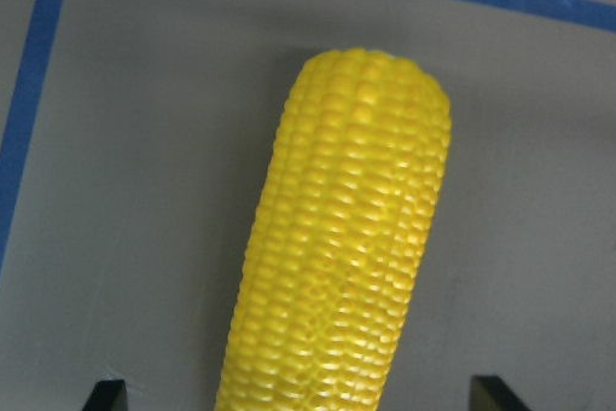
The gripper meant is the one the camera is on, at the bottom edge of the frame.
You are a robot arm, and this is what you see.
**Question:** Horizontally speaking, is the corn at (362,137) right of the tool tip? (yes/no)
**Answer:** yes

